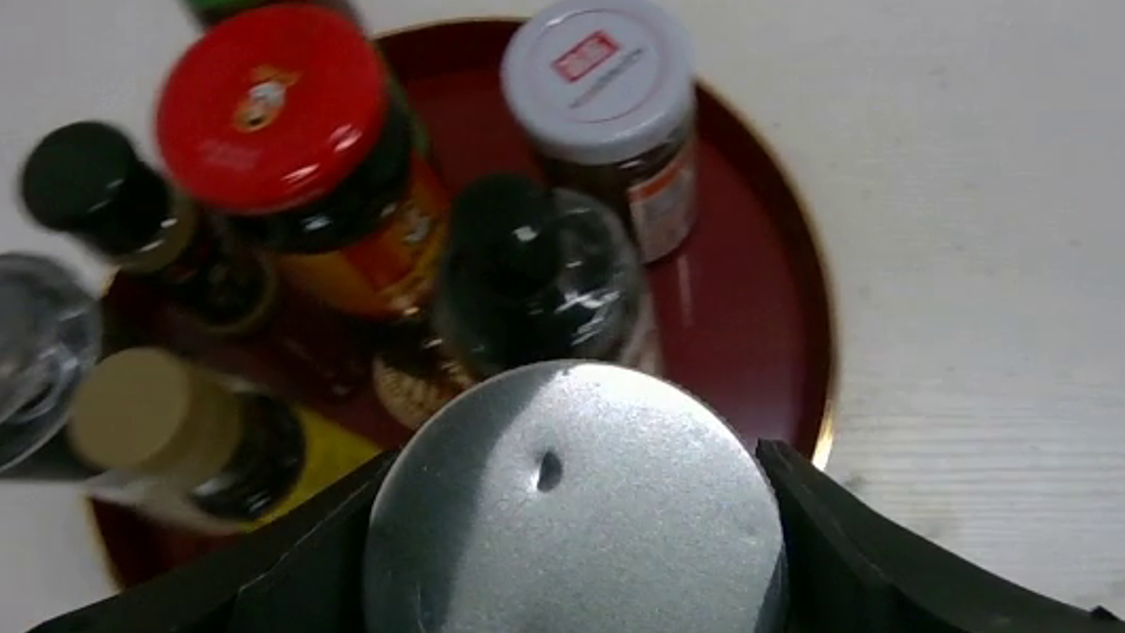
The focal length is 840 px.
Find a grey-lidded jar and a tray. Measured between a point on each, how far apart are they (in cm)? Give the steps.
Grey-lidded jar: pixel (599, 88), depth ≈ 26.7 cm
Tray: pixel (741, 296), depth ≈ 34.1 cm
Difference in the image plane ≈ 8.3 cm
Depth difference = 34.1 - 26.7 = 7.4 cm
Total distance = √(difference in the image plane² + depth difference²) = √(8.3² + 7.4²) = 11.1 cm
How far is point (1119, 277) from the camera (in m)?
0.331
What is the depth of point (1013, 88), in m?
0.364
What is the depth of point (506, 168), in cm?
37.3
